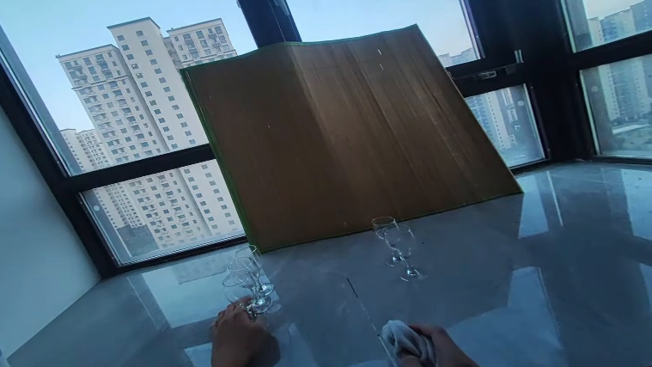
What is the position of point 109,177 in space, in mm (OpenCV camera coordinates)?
(-788, -27, 862)

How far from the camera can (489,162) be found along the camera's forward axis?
0.935 meters

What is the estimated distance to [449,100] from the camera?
92.4cm

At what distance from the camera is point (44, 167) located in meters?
0.766

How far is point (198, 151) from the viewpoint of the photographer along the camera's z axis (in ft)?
2.872

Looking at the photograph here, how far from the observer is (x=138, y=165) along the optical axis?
0.865 m

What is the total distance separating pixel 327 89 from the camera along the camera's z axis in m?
0.832

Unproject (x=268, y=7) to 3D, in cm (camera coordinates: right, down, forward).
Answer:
(-17.7, -73.2, 73.8)

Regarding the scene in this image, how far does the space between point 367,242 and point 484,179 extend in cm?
46.8

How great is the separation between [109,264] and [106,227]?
0.175m

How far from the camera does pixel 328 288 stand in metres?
0.622

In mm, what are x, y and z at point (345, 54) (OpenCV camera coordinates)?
(63, -574, 852)

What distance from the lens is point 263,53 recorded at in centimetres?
77.4

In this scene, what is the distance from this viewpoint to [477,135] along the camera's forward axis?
935mm

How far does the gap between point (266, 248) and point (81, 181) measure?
0.729 meters

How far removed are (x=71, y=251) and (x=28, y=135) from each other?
0.545 meters

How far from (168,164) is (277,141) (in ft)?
1.443

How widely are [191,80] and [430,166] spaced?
2.786 ft
